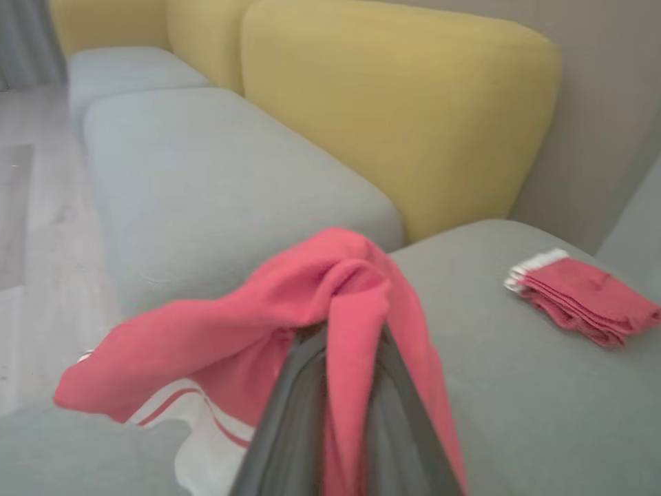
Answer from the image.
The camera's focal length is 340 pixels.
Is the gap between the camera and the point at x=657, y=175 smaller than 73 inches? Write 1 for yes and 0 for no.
1
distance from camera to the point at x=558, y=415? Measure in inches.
Approx. 12.6 inches
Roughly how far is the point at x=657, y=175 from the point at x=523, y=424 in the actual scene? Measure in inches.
Approx. 35.9 inches
